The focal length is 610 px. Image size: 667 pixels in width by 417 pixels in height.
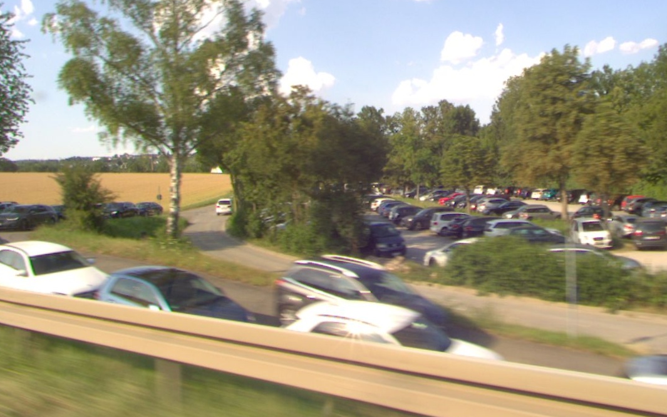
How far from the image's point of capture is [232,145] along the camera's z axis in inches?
1902

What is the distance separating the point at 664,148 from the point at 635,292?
39427 mm

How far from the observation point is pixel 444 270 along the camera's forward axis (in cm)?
2473

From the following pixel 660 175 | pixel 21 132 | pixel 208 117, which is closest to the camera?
pixel 208 117

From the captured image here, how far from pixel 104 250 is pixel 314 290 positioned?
14.6 m

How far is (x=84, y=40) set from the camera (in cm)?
2424

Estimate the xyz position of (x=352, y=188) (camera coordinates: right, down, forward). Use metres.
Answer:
(1.03, -0.98, 31.33)

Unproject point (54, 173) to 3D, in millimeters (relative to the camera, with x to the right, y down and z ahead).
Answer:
(-15137, -1878, 36279)

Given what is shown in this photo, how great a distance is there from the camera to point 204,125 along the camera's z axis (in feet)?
95.7

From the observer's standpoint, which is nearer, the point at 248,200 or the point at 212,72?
the point at 212,72

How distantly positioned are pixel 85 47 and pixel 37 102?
21.9m

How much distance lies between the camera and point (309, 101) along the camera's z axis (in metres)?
37.6

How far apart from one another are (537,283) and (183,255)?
13.1 metres

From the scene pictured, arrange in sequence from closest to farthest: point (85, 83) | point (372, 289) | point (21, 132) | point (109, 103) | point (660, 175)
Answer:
point (372, 289)
point (85, 83)
point (109, 103)
point (21, 132)
point (660, 175)

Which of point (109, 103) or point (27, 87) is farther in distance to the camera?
point (27, 87)

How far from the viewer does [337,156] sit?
30050 mm

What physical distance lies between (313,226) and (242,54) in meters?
9.45

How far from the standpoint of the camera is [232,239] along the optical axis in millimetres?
44521

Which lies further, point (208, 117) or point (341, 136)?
point (341, 136)

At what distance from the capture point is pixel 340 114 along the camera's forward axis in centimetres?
3096

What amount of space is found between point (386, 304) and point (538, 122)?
110 ft

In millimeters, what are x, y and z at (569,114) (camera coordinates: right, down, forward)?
(15958, -6059, 39675)

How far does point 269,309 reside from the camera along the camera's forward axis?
1726cm
